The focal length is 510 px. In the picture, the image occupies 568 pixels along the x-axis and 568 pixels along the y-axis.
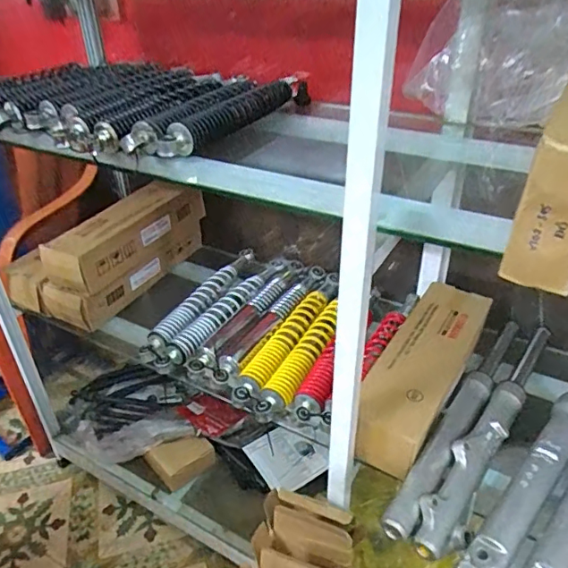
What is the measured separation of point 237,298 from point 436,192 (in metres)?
0.401

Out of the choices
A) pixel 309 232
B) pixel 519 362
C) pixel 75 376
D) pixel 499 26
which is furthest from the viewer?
pixel 75 376

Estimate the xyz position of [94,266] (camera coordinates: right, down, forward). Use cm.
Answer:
(-33.3, -3.2, 88.3)

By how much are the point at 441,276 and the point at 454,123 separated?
10.35 inches

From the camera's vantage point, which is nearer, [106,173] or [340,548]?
[340,548]

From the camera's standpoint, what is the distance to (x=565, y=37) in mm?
593

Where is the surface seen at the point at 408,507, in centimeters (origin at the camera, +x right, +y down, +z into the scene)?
(14.3, 25.8, 59.2)

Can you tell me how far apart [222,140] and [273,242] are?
45.9cm

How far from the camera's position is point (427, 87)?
2.307 ft

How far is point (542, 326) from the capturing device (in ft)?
2.758

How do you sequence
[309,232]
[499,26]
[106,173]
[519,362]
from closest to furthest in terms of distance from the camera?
[499,26] < [519,362] < [106,173] < [309,232]

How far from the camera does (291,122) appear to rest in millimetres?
781

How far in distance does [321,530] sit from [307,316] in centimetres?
34.6

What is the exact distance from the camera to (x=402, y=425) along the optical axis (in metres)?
0.647

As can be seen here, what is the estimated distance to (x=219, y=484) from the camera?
1075mm

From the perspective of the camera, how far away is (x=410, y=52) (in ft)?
2.395

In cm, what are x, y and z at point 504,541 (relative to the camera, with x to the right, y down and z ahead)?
(24.3, 28.4, 56.7)

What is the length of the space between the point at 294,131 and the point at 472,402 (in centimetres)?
47.9

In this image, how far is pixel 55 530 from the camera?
1.117 meters

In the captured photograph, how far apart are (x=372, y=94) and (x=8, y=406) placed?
1382 mm

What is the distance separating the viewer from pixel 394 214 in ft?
1.717

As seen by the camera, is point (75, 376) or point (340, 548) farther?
point (75, 376)
